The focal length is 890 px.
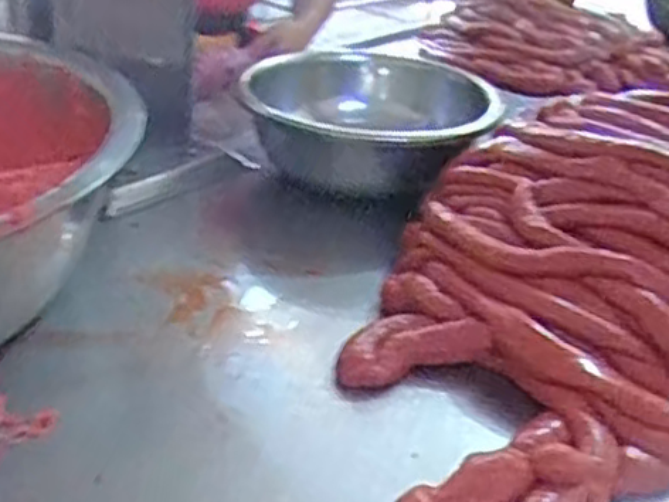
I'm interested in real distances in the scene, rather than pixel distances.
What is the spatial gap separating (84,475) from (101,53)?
55.7cm

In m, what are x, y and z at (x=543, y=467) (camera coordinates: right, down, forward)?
(0.155, 0.160, 0.657)

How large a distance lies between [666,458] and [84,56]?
28.93 inches

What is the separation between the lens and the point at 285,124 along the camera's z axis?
1.040 meters

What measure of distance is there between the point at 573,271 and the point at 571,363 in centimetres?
10.9

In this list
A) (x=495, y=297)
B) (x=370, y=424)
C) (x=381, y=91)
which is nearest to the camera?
(x=370, y=424)

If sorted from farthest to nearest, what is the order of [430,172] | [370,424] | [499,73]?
[499,73] → [430,172] → [370,424]

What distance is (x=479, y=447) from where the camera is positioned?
709 millimetres

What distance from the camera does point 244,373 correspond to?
0.801m

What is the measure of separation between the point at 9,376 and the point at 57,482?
15.5cm

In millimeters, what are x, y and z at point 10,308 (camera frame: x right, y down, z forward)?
(-296, 53, 813)

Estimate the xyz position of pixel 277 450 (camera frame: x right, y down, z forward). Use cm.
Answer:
(-4.6, 15.9, 70.8)

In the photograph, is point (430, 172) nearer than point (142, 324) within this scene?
No

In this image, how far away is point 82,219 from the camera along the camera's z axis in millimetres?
878

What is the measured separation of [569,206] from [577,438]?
0.918 ft

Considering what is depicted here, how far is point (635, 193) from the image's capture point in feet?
2.853

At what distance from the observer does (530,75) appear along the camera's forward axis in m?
1.591

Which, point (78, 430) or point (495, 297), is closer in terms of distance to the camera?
point (78, 430)

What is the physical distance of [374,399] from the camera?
2.509ft

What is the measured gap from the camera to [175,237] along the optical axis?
3.481 feet

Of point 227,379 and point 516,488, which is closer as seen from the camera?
point 516,488

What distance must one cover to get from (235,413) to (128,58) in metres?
0.491

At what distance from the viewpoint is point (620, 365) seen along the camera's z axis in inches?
29.68
